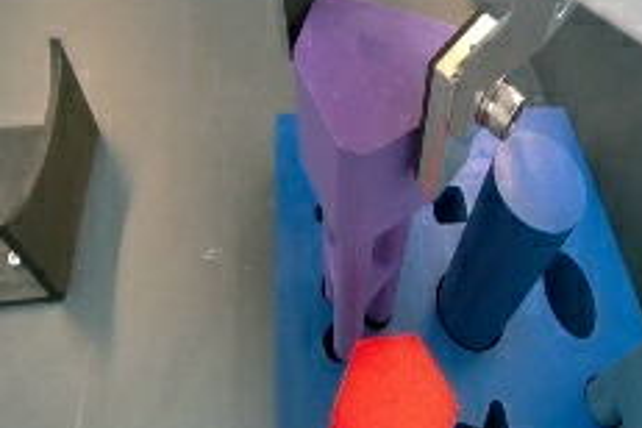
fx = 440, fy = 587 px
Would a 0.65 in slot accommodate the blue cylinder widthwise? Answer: No
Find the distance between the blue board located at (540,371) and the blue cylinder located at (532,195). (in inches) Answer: 4.3
